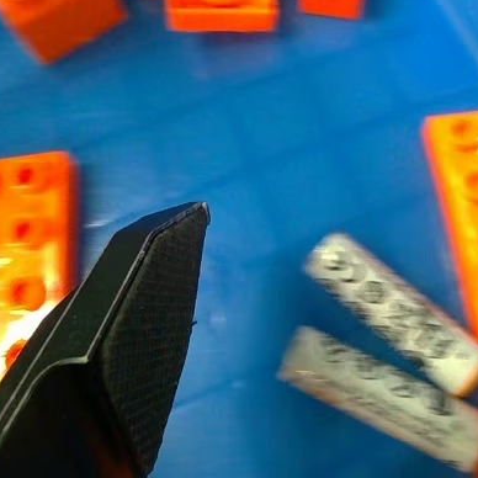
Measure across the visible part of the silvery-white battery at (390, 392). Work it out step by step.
Physical size ≈ 1.3 cm
Edge pixels: (374, 425), (401, 371)
Apparent size = √((401 − 374)² + (425 − 371)²) = 60 px
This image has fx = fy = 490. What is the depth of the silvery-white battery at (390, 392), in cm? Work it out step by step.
Distance from the camera = focal length × physical size ÷ apparent size = 490 × 1.3 ÷ 60 = 10.6 cm
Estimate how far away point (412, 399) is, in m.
0.10
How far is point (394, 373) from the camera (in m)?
0.11
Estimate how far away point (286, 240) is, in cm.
12.5
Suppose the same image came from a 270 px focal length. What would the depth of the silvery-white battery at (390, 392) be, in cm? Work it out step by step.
Distance from the camera = focal length × physical size ÷ apparent size = 270 × 1.3 ÷ 60 = 5.8 cm
